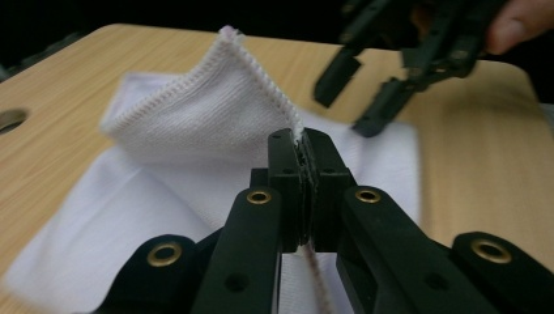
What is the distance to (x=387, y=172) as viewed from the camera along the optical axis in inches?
8.88

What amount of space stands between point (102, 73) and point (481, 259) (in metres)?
0.425

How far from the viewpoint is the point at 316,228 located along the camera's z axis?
8.6 centimetres

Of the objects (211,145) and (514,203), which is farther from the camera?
(514,203)

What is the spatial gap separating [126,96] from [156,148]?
20.7 cm

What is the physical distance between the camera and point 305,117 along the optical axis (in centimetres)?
28.1

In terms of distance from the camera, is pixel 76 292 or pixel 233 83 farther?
pixel 76 292

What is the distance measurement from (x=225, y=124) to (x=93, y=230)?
137 millimetres

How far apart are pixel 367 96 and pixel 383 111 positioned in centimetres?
13.5

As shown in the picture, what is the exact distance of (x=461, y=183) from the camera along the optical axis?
215 mm

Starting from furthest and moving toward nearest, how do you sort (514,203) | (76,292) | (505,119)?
(505,119) → (514,203) → (76,292)

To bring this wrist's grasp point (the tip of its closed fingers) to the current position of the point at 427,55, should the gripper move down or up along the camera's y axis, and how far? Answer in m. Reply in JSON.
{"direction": "up", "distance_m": 0.060}

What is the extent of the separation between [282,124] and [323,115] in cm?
15.9

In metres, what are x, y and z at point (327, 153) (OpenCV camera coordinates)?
(0.017, -0.001, 0.094)

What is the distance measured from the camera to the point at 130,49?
40.8cm

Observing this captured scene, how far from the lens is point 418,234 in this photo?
6.1 cm

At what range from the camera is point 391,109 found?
17.4cm

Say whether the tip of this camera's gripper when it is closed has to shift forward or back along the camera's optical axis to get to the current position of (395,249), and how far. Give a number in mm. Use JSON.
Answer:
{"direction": "back", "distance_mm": 54}

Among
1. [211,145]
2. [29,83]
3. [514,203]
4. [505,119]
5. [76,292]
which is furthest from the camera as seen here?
[29,83]

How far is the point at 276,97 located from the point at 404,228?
0.245 ft

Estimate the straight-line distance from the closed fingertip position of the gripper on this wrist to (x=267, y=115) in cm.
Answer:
3.1

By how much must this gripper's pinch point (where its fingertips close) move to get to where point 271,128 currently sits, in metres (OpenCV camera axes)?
(-0.013, -0.015, 0.022)

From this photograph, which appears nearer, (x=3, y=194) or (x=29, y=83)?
(x=3, y=194)

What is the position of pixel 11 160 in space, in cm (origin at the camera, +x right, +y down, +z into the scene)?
(-24.5, 0.3, 25.9)

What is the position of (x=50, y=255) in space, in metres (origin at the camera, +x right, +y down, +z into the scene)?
(-0.149, 0.065, 0.185)

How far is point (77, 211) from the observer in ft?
0.671

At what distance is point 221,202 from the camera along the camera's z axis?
177mm
